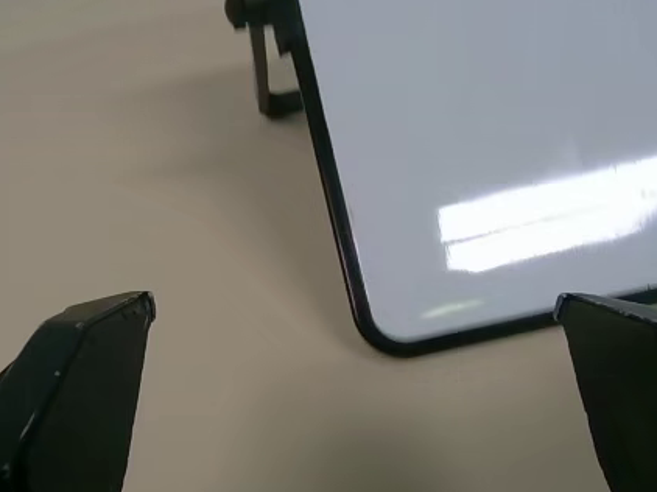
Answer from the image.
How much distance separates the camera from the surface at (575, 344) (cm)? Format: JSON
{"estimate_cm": 10.2}
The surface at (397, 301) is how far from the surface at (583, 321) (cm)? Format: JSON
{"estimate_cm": 10.5}
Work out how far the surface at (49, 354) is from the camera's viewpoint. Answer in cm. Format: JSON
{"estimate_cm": 7.0}
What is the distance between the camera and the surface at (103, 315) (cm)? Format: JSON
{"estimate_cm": 8.3}
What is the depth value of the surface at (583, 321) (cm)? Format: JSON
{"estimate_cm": 10.0}
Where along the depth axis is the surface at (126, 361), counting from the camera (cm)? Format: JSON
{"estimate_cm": 8.9}
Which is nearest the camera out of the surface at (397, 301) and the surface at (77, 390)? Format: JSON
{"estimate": "surface at (77, 390)"}
